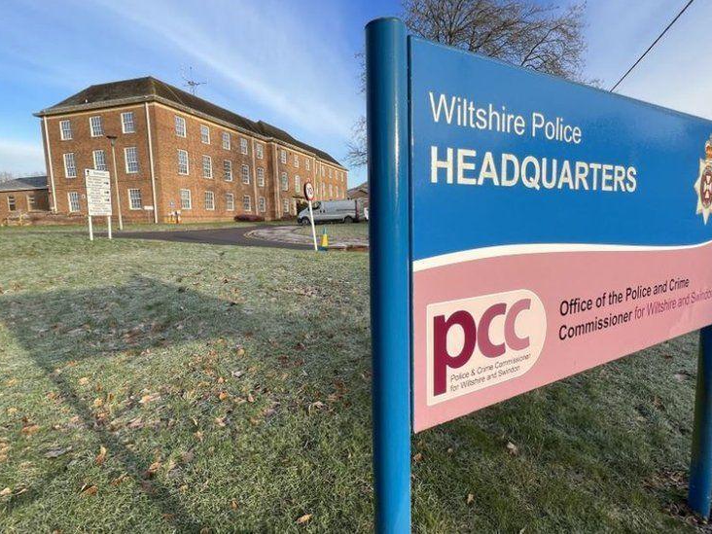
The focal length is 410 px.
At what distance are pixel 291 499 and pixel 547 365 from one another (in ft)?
5.71

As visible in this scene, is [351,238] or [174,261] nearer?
[174,261]

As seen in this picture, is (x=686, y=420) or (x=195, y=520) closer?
(x=195, y=520)

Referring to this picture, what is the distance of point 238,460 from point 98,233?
19.9 m

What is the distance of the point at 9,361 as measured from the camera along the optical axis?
4.46m

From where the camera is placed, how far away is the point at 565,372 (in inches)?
65.9

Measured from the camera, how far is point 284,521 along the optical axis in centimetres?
229

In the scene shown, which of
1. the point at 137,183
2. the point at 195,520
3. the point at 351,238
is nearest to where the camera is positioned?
the point at 195,520

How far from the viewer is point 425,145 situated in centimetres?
115

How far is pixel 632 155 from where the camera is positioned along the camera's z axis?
1781 millimetres

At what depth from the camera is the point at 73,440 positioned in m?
3.04

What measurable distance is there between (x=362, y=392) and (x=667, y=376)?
10.2 feet

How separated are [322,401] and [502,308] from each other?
250 cm

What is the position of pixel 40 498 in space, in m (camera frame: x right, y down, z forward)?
(-1.84, 1.35, 2.42)

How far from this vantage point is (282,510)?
7.80 ft

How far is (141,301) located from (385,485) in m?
6.27

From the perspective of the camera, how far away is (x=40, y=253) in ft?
34.5

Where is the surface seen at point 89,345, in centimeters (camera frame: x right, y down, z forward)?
(-310, 92, 485)

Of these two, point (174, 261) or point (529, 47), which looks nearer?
point (174, 261)

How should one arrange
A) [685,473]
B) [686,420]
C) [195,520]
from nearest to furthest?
[195,520], [685,473], [686,420]

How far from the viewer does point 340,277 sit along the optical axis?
827 cm

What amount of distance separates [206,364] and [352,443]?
2.01 metres

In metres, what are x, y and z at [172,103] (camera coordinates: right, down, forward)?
(-15.33, -13.70, 34.64)
